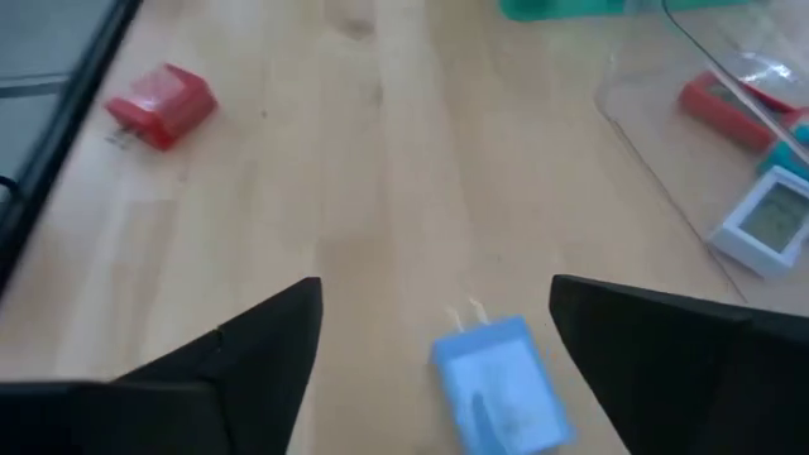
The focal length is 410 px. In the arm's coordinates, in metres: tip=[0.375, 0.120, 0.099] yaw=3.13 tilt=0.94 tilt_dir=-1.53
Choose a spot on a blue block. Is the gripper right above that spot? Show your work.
Blue block: pixel (501, 403)
Where the gripper would land: (442, 376)
Error right in the picture ≈ 0.024 m
Error up in the picture ≈ -0.013 m
Picture right, in the arm's axes = (cos(yaw), sin(yaw)) = (cos(3.13), sin(3.13)) = (-1.000, 0.012)
Picture up, in the arm's axes = (-sin(yaw), cos(yaw)) = (-0.012, -1.000)
Move = error right × picture right + error up × picture up = 0.024 × (-1.000, 0.012) + (-0.013) × (-0.012, -1.000) = (-0.024, 0.013) m
Goal = tip + move = (0.375, 0.120) + (-0.024, 0.013) = (0.351, 0.133) m
Distance to move = √((-0.024)² + 0.013²) = 0.027 m
Lined up (within 0.02 m)? 0.027 ≥ 0.02, so no
